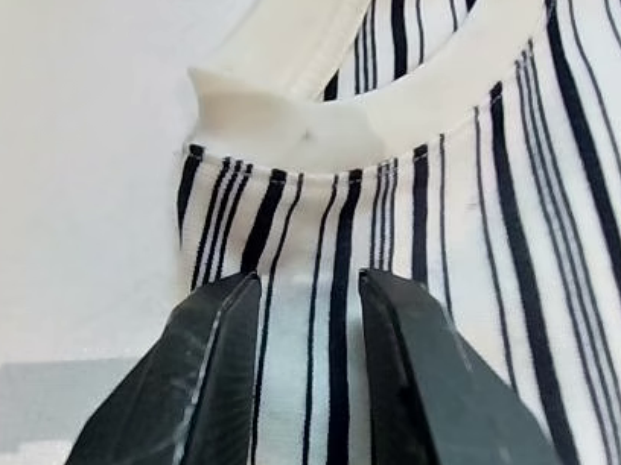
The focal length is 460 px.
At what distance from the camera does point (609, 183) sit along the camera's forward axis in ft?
0.38

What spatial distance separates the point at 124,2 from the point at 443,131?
0.09 meters

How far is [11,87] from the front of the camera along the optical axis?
122 millimetres

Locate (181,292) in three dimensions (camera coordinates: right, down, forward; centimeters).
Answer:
(-3.0, 1.4, 10.9)

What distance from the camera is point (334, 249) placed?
107 mm

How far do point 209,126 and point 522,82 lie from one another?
8.2cm

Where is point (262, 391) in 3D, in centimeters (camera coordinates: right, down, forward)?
(-1.0, 3.4, 9.8)

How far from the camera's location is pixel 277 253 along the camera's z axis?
107 mm

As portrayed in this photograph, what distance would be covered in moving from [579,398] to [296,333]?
64 millimetres

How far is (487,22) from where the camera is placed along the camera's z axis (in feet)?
0.42

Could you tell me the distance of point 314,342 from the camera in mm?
102

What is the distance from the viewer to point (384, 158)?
0.371ft

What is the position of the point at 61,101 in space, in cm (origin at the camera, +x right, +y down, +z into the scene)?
(-6.4, -3.4, 12.1)

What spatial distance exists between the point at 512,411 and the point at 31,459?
0.323 ft

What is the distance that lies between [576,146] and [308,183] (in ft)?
0.23

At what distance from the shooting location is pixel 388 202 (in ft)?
0.36

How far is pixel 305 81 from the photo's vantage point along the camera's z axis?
0.391 ft

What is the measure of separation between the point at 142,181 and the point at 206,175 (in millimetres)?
17
